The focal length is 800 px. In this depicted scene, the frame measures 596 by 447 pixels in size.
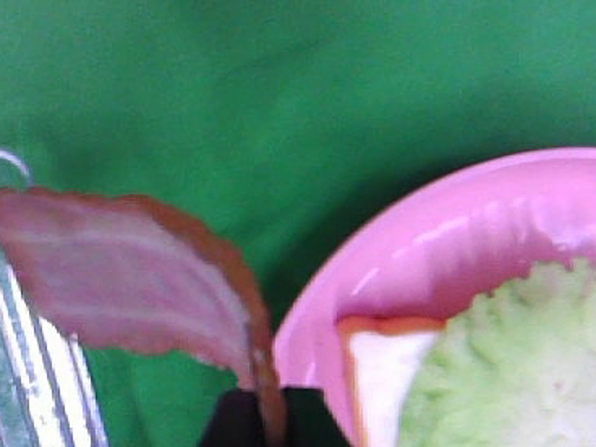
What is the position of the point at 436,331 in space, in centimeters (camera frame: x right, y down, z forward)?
(4.5, 3.5, 26.5)

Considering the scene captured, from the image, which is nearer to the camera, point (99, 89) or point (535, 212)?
point (99, 89)

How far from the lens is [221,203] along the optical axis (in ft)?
0.891

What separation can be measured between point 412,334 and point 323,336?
0.031 meters

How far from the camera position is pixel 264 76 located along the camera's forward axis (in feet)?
0.885

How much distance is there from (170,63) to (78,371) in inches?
4.27

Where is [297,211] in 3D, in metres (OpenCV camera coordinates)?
(0.000, -0.004, 0.276)

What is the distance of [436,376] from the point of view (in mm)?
263

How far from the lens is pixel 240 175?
0.892 ft

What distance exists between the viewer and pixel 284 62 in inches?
10.64

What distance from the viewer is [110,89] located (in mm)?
262

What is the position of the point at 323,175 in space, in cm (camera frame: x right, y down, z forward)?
(0.9, -1.7, 27.7)

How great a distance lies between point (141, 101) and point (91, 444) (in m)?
0.119

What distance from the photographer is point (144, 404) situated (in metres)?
0.275

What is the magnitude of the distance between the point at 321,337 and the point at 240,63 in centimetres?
9.7

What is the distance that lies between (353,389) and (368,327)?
0.021 m

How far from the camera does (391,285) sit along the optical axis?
278mm

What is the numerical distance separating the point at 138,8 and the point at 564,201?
0.158 metres

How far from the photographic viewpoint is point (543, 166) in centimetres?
26.0

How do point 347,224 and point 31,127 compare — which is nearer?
point 31,127
